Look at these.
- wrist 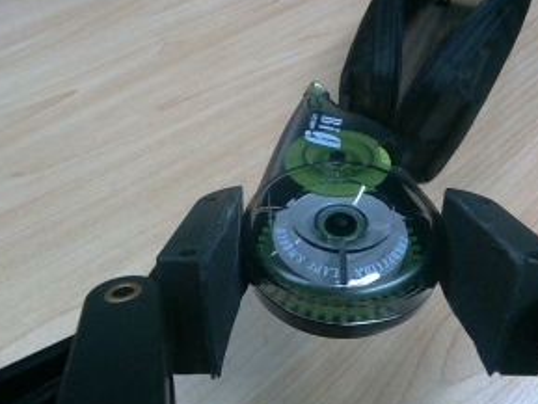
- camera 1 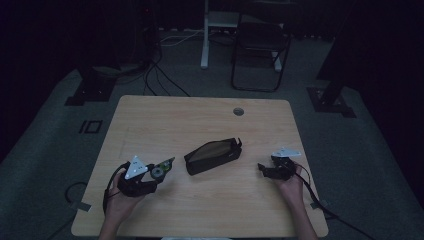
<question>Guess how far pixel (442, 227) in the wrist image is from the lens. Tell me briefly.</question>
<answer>Around 0.096 m.</answer>
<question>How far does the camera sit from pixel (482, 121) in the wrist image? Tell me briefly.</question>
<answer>Close to 0.241 m.</answer>
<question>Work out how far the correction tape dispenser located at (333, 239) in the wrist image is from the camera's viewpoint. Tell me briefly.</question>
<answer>About 0.092 m.</answer>
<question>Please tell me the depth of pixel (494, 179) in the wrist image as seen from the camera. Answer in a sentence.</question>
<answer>The camera is 0.214 m from pixel (494, 179) in the wrist image.</answer>
